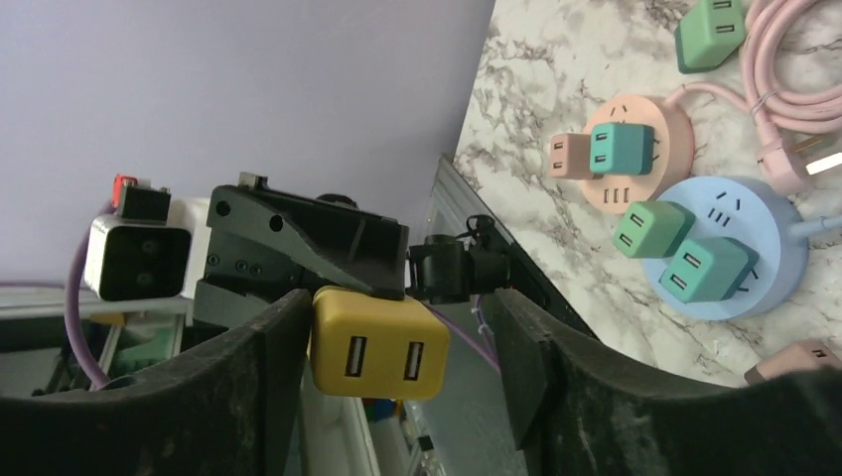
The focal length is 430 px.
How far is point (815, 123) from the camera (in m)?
0.258
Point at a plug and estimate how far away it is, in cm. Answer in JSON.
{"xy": [711, 25], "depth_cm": 29.8}
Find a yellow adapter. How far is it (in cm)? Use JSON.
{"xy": [381, 339], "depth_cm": 12.8}
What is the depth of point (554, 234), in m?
0.518
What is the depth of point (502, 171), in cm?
62.3
